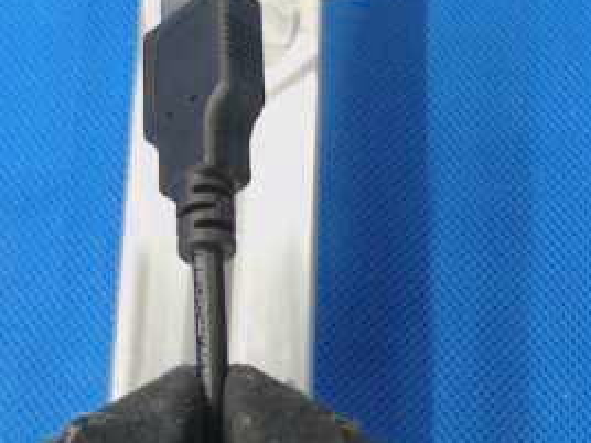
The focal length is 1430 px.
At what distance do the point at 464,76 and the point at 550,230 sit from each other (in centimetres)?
3.3

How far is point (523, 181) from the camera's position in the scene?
0.837 ft

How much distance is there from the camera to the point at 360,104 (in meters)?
0.258

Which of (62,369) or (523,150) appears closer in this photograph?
(62,369)

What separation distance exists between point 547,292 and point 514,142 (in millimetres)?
29

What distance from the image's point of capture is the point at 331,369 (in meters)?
0.235

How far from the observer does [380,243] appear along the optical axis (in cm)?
24.6

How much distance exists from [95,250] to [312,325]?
0.154 ft

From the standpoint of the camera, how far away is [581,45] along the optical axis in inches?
10.61

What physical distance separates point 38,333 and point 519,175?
0.290ft

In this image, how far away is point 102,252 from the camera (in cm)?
24.0

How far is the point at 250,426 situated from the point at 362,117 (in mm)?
138

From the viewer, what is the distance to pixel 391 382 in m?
0.235

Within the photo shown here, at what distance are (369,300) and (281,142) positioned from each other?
3.5 centimetres

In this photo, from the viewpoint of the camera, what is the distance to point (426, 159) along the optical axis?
255 mm

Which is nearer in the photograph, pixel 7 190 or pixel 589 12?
pixel 7 190

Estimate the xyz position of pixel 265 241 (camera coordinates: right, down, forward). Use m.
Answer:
(-0.004, 0.003, 0.217)

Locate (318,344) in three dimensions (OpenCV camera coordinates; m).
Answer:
(0.004, 0.020, 0.237)

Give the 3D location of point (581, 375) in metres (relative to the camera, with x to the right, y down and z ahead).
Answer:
(0.047, 0.026, 0.239)

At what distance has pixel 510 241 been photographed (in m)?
0.249
